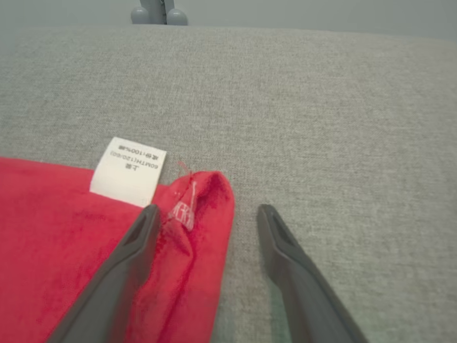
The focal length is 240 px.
**Question:** Is the white label small enough across to fit a 6 centimeters opening?
Options: No | Yes
**Answer:** Yes

**Question:** Say which is more distant from the camera: the white label or the grey post.
Options: the grey post | the white label
**Answer:** the grey post

**Question:** Taking depth into account, what's the distance between the white label and the grey post?
Options: 51.4 centimeters | 94.7 centimeters
**Answer:** 51.4 centimeters

